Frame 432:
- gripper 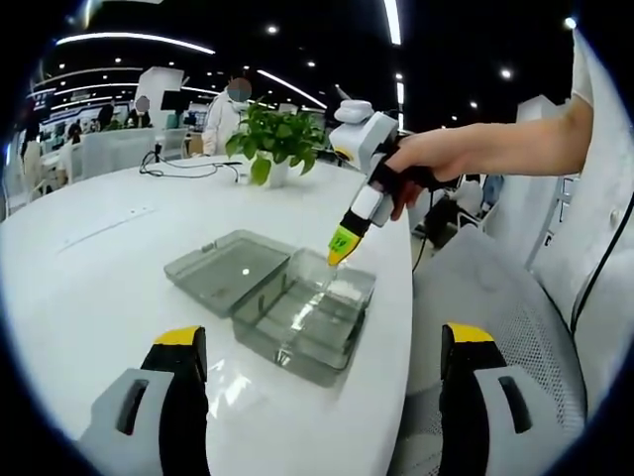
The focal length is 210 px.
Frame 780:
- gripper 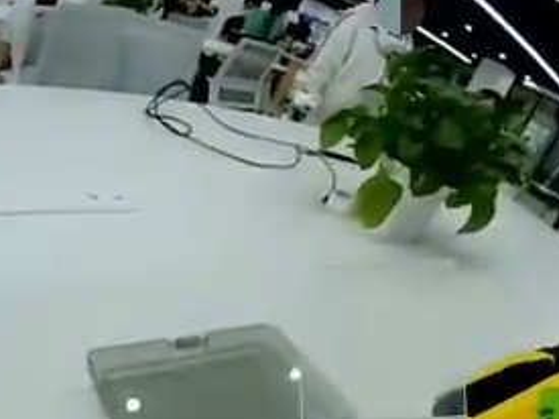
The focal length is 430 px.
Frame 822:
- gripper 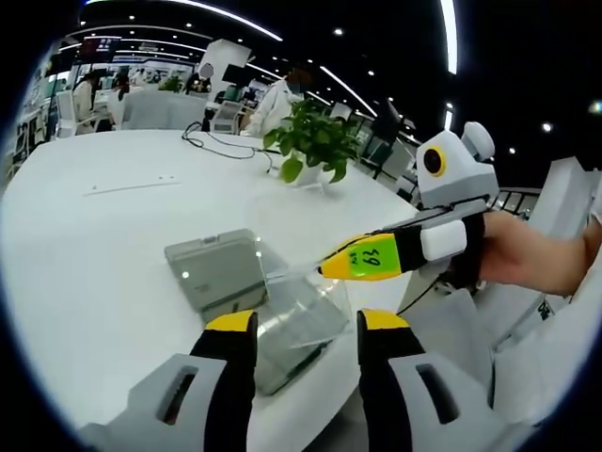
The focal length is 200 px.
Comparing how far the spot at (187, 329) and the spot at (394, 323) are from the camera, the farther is the spot at (187, 329).
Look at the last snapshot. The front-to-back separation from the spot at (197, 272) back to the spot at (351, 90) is 4100 mm.
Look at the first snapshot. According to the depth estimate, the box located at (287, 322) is 226 mm from the camera.
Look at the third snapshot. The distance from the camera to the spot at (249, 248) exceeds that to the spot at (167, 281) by 99 mm.
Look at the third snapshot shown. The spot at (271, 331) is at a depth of 233 mm.
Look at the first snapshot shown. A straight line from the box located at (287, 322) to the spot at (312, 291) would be 70 mm long.
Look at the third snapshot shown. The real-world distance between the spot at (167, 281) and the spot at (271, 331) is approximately 161 mm.
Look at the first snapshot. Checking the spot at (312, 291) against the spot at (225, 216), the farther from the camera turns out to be the spot at (225, 216).
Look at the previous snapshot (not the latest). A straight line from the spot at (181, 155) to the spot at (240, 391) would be 526 mm long.
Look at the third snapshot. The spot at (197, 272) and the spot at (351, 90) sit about 5651 mm from each other.
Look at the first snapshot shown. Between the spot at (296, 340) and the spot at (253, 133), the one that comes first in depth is the spot at (296, 340).
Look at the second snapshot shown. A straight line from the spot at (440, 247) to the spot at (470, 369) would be 370 mm long.
